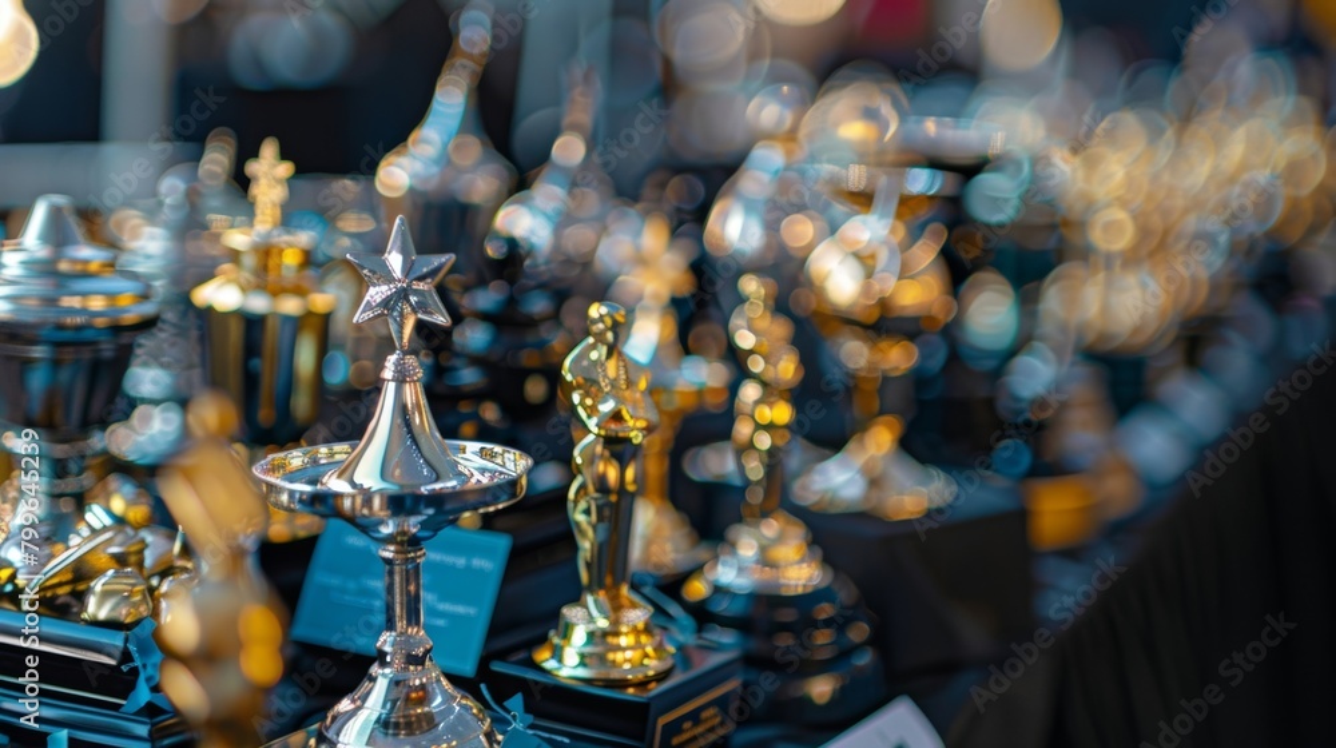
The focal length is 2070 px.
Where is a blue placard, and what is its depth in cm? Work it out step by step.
Position in the image: (362, 595)
Edge pixels: (298, 600), (498, 589)
Apparent span = sqrt((498 - 298)^2 + (600 - 589)^2) = 200 px
Actual span: about 9.5 cm
Depth = focal length * actual span / apparent span = 2070 * 9.5 / 200 = 98.3 cm
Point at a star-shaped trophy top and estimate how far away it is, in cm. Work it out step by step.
Position in the image: (401, 285)
Edge pixels: (394, 222), (406, 349)
Apparent span = sqrt((406 - 394)^2 + (349 - 222)^2) = 128 px
Actual span: about 5.1 cm
Depth = focal length * actual span / apparent span = 2070 * 5.1 / 128 = 82.5 cm
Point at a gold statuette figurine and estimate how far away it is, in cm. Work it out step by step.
Position in the image: (605, 516)
Edge pixels: (605, 302), (605, 684)
Apparent span = 684 - 302 = 382 px
Actual span: about 17.8 cm
Depth = focal length * actual span / apparent span = 2070 * 17.8 / 382 = 96.5 cm
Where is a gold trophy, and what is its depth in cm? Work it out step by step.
Position in the image: (782, 548)
Edge pixels: (742, 279), (810, 720)
Apparent span = sqrt((810 - 742)^2 + (720 - 279)^2) = 446 px
Actual span: about 24.2 cm
Depth = focal length * actual span / apparent span = 2070 * 24.2 / 446 = 112.3 cm
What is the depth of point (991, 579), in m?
1.203
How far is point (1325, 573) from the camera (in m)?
1.561
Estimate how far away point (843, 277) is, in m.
1.304
